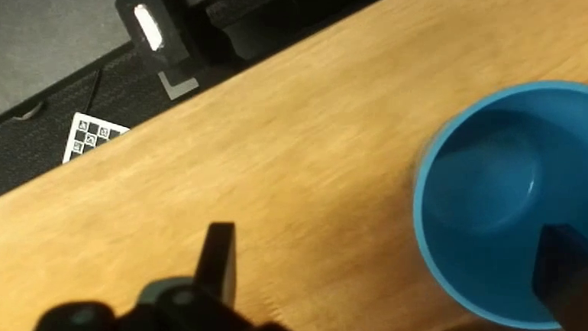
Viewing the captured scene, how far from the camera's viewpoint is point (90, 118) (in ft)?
3.379

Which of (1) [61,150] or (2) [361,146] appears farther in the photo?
(1) [61,150]

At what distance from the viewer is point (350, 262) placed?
266 millimetres

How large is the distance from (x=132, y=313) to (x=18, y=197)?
0.189 m

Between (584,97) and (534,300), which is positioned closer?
(584,97)

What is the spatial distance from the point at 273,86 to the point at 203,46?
0.056 meters

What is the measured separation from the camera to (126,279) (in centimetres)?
27.5

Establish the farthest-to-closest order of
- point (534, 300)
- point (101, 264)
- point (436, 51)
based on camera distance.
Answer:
point (101, 264), point (436, 51), point (534, 300)

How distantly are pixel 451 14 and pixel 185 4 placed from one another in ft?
0.395

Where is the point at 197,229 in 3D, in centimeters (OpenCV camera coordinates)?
(-4.7, 3.1, 27.0)

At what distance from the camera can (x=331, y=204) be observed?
263 millimetres

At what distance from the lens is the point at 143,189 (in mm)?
270

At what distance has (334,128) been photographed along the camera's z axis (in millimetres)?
260

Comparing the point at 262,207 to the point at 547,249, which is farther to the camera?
the point at 262,207

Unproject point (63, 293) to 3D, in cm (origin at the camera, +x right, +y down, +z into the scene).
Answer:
(-11.6, 6.5, 27.8)

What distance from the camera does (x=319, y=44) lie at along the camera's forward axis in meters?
0.256

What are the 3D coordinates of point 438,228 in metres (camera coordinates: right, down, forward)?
(0.064, 0.028, 0.248)

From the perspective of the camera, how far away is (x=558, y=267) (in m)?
0.149

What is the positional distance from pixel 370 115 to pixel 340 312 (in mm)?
95

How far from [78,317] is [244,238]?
16.6 cm

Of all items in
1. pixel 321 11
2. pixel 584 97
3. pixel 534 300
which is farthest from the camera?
pixel 321 11

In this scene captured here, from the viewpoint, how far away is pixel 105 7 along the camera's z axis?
26.5cm

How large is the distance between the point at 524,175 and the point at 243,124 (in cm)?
12.8
